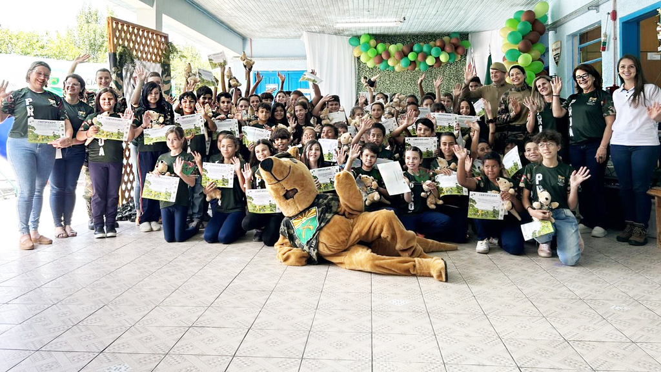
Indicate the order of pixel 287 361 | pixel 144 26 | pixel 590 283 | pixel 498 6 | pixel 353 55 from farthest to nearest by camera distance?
1. pixel 353 55
2. pixel 498 6
3. pixel 144 26
4. pixel 590 283
5. pixel 287 361

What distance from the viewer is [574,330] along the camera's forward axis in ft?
8.27

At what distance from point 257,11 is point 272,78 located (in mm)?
3870

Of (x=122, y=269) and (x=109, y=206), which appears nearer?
(x=122, y=269)

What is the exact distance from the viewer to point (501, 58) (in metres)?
11.2

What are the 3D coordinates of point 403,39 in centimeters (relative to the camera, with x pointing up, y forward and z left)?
(353, 1245, -176)

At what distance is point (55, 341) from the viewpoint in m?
2.48

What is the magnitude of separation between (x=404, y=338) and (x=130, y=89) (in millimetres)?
5229

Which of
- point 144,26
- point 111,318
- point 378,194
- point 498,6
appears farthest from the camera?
point 498,6

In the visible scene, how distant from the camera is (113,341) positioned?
2.47 meters

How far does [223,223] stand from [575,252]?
2930 millimetres

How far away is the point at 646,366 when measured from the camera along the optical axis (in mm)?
2133

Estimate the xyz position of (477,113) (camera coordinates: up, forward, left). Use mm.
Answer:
(727, 5230, -1484)

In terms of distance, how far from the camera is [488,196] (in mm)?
4160

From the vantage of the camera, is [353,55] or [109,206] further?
[353,55]

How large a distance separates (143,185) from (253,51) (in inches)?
355

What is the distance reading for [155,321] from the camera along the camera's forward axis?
8.92 ft

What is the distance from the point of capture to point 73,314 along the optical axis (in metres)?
2.84

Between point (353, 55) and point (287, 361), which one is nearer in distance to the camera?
point (287, 361)

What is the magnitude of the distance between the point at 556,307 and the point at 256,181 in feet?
8.74

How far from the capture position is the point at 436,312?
280cm

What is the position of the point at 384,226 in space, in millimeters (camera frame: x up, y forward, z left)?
(-279, 3586, -373)

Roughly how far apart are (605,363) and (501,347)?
42 centimetres
